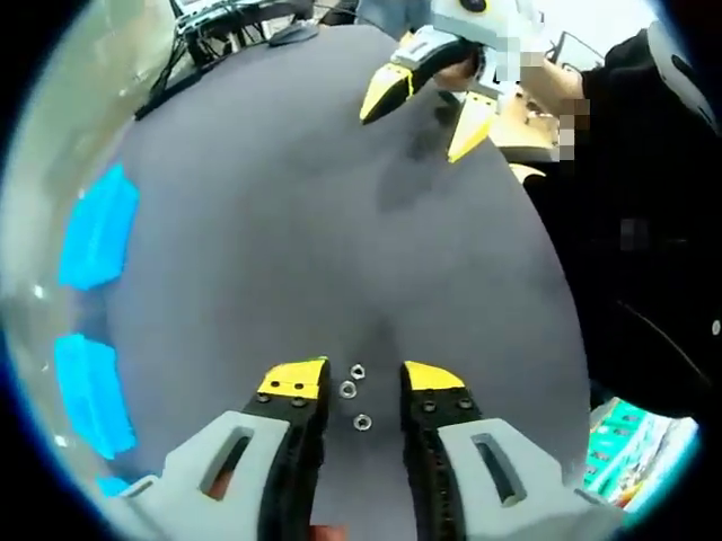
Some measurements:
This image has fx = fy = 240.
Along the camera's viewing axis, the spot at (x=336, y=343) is 13.8 centimetres out.
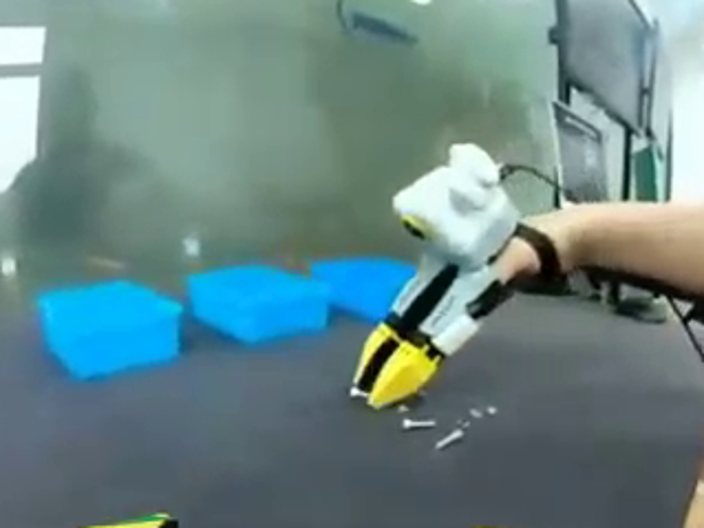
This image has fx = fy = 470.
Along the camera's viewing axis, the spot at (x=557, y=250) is 34.3 centimetres out.
